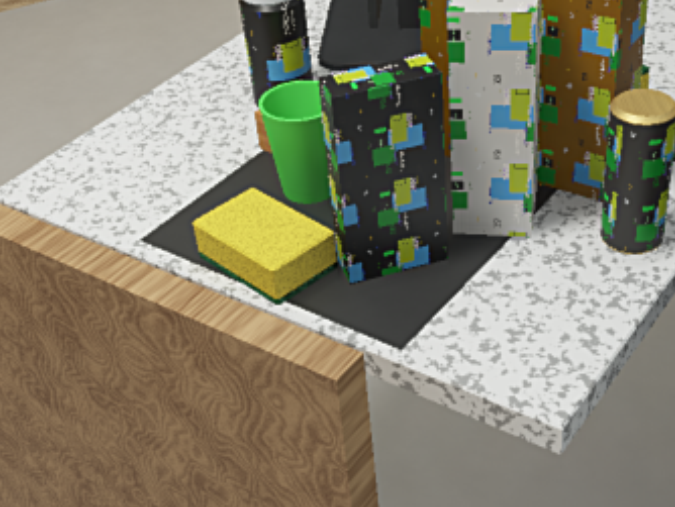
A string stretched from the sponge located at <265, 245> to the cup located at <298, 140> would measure 11.6 centimeters.
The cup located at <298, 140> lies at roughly 97.6 centimeters from the camera.
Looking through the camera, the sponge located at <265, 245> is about 91.2 centimeters away.
